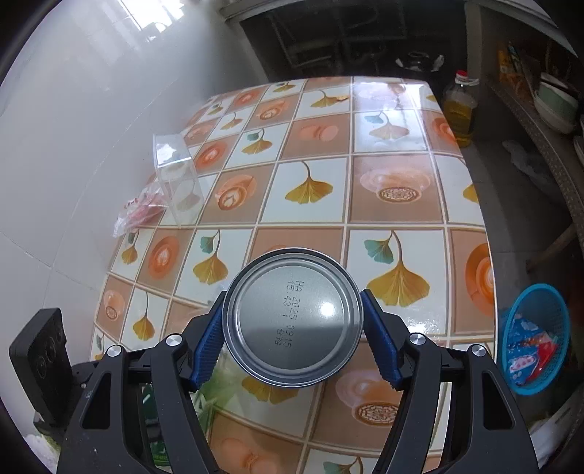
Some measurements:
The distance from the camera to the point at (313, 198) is 23.4 cm.
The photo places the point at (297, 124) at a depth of 31.0 cm.
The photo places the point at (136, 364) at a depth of 6.0 cm.
